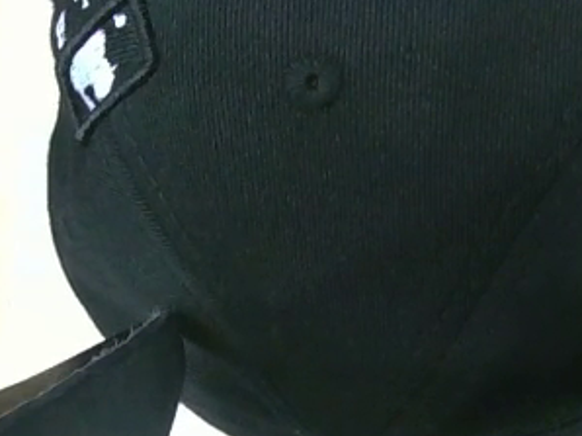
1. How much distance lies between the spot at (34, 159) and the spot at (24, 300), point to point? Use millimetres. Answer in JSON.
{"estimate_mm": 95}
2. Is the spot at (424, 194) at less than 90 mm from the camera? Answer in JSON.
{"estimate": false}
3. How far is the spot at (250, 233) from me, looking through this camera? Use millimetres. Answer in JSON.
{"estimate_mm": 128}
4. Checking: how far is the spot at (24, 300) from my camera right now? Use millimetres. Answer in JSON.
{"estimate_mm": 553}
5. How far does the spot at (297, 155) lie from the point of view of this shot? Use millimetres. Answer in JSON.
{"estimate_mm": 124}
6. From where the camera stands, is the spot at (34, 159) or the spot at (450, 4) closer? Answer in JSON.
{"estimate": "spot at (450, 4)"}
